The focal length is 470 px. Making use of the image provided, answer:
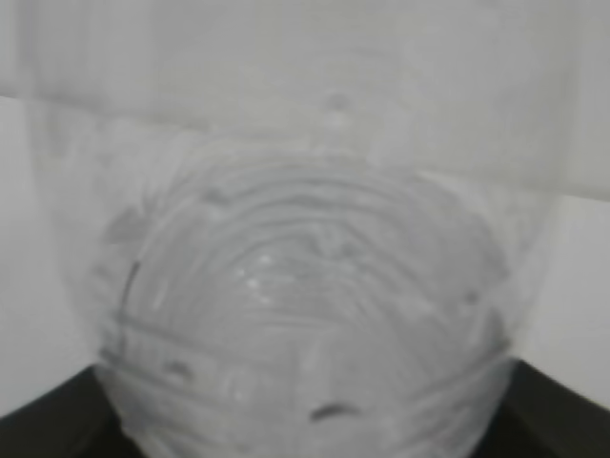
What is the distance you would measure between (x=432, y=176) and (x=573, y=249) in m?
0.121

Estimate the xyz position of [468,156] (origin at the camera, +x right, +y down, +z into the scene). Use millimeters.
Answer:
(143, -49, 415)

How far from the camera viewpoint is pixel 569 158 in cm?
40.1

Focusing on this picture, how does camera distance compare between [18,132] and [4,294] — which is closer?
[4,294]

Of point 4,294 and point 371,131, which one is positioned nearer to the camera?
point 4,294

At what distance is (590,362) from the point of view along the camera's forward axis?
268 millimetres

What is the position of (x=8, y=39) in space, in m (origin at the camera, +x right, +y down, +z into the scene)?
(-0.303, -0.174, 0.476)

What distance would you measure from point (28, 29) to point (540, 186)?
1.634ft

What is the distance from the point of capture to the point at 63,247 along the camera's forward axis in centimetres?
33.2

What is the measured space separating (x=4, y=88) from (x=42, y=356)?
14.86 inches

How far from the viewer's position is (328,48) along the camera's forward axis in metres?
0.390

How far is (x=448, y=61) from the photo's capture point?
0.378 meters

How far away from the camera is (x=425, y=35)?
1.221ft

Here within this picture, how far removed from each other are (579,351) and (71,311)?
0.304 meters

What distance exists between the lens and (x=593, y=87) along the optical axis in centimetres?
36.2

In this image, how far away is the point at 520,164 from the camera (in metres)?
0.414

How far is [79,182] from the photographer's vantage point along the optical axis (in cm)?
38.5

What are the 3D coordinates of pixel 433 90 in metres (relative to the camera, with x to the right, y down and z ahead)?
(0.105, -0.101, 0.392)

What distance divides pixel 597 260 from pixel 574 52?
0.504 ft

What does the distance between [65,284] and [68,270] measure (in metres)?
0.012
